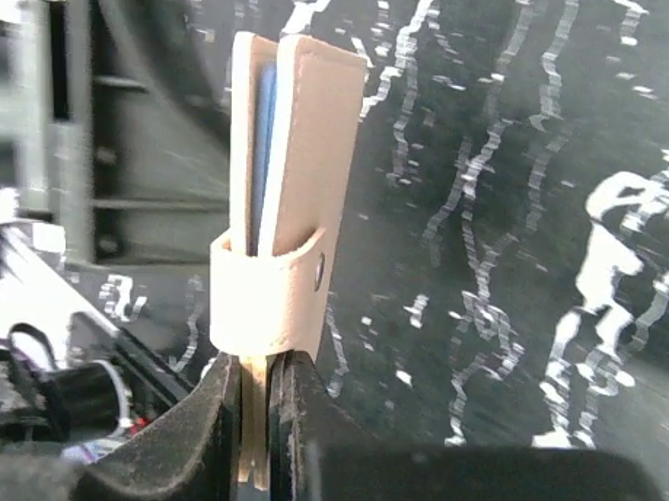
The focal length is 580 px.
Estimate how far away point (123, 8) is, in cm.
17.3
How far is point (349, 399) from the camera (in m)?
0.31
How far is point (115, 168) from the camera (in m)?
0.19
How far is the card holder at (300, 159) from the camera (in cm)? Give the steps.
True size ~ 6.7 cm
Edge pixels: (264, 355), (302, 37)
Apparent size = sqrt((302 - 264)**2 + (355 - 37)**2) = 320 px
Depth = focal length * true size / apparent size = 580 * 6.7 / 320 = 12.1 cm
